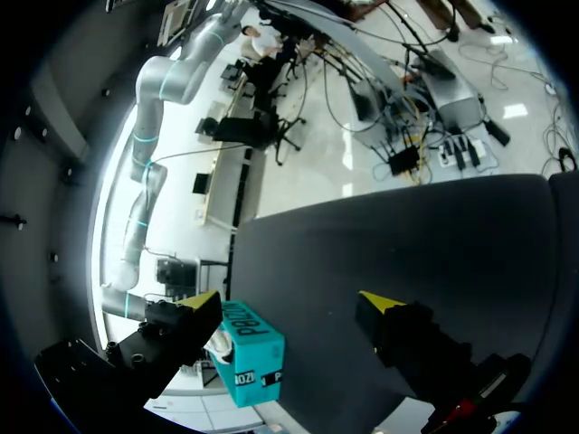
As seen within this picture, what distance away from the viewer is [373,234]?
0.340 meters

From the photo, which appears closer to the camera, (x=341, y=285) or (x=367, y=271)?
(x=367, y=271)

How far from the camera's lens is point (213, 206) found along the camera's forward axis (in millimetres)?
3112

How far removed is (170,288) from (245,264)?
224.7 centimetres

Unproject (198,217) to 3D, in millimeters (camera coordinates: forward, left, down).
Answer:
(2831, 1471, -72)

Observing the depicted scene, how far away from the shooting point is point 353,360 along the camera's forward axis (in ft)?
0.993

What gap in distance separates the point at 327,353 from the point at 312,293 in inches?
6.30

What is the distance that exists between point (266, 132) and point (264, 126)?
0.078 meters

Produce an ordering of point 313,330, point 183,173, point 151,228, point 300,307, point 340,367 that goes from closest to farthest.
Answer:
point 340,367 < point 313,330 < point 300,307 < point 151,228 < point 183,173

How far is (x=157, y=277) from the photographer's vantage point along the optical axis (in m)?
2.202

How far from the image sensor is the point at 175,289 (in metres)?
2.315

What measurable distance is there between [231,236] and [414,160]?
294.0 centimetres

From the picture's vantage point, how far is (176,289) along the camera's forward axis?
232.2 centimetres

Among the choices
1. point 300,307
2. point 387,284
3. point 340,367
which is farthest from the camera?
point 300,307

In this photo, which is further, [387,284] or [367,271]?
[367,271]

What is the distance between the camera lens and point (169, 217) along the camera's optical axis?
2587mm

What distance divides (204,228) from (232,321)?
8.683 ft

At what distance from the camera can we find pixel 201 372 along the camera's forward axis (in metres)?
2.227

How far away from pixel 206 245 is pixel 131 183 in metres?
1.711

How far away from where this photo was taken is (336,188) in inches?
58.96

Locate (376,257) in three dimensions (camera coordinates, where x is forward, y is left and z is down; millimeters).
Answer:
(324, -160, 65)

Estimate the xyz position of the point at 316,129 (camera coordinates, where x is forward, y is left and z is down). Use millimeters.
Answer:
(1867, -280, -987)
